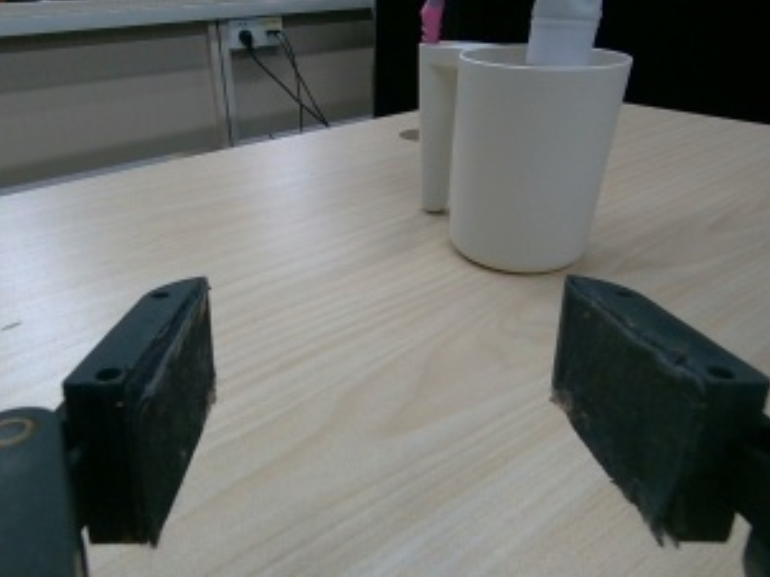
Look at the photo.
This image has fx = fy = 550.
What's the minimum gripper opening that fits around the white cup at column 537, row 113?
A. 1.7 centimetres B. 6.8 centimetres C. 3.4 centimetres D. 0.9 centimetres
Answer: B
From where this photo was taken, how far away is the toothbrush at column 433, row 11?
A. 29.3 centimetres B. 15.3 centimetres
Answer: A
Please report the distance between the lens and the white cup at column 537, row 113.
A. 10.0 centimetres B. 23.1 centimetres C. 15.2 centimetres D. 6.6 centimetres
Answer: B
